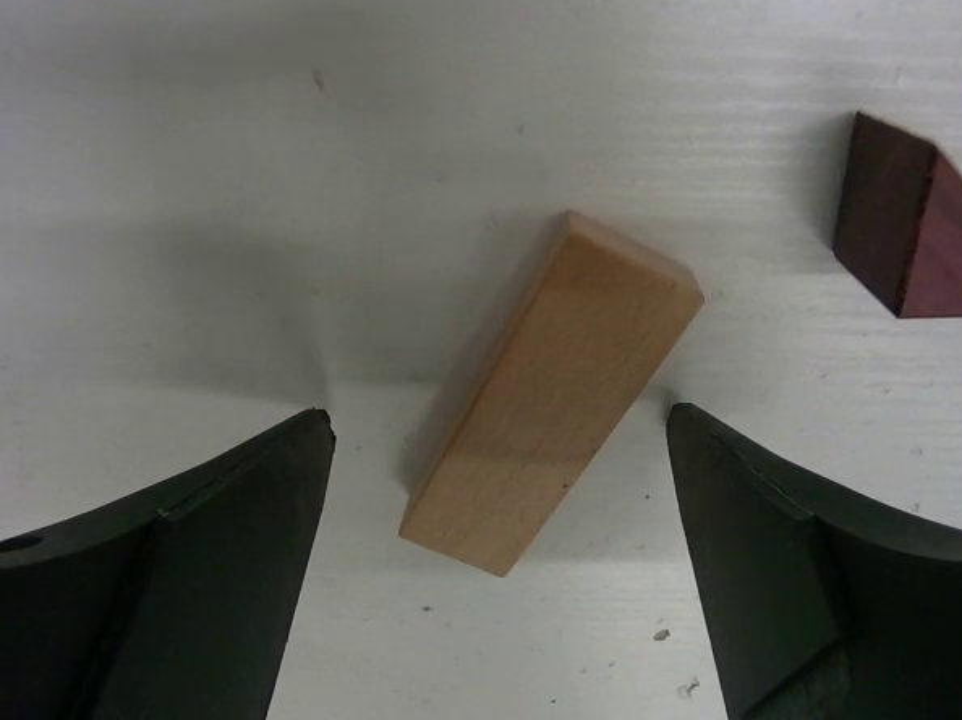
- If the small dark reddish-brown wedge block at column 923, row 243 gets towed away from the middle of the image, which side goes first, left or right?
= right
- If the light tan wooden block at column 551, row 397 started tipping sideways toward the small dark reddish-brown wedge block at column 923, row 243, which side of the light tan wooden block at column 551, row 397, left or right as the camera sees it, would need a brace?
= right
